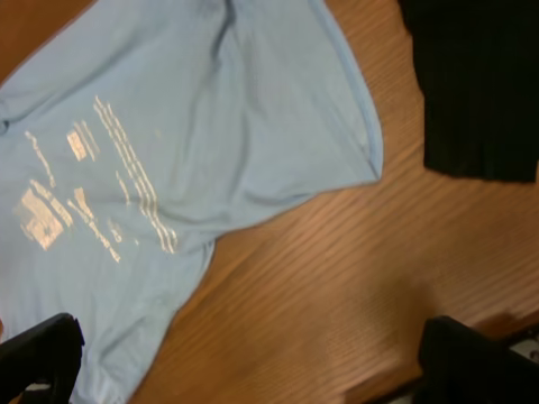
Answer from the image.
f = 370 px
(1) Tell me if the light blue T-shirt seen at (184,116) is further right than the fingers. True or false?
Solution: False
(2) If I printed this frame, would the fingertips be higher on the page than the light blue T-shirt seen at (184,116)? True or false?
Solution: False.
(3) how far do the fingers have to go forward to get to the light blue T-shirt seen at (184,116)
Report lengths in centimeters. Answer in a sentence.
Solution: Depth-wise, along the approach, the light blue T-shirt seen at (184,116) lies in front of the fingers by 38.1 cm.
